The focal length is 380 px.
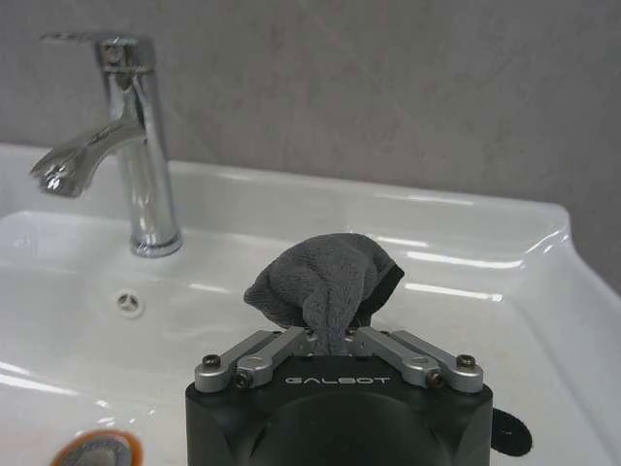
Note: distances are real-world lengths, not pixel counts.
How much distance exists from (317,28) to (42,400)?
40.8cm

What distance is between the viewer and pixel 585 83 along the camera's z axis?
0.338 metres

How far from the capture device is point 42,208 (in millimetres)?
416

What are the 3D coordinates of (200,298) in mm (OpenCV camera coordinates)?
(-95, 56, 341)

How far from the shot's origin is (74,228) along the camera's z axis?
403 mm

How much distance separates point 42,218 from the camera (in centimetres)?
41.4

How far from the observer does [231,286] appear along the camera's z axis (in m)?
0.348

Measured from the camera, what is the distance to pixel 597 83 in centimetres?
33.8

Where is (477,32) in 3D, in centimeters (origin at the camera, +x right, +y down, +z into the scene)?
(14.9, -17.7, 32.7)

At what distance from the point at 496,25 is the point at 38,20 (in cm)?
42.5

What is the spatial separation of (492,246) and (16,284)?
458mm

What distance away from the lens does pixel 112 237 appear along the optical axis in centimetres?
39.4

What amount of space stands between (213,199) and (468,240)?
0.867 ft

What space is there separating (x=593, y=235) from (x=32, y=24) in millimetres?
616

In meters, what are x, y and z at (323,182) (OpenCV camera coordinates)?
(0.018, -0.056, 0.394)

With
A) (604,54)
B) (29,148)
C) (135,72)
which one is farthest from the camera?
(29,148)

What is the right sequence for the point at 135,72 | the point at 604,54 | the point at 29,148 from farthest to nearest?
1. the point at 29,148
2. the point at 604,54
3. the point at 135,72

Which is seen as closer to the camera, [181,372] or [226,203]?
[181,372]

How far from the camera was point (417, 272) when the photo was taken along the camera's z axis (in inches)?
14.43

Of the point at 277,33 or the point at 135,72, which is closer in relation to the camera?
the point at 135,72

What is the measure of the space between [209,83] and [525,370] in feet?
1.246

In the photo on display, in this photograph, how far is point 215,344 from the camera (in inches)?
13.14

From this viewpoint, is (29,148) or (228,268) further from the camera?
(29,148)
